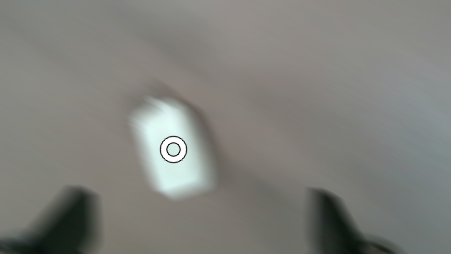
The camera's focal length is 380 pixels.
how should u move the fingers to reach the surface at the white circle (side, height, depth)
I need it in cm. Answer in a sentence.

For the tool tip to get to the surface at the white circle, move it 2.7 centimeters to the left, 0.0 centimeters up and 9.6 centimeters forward.

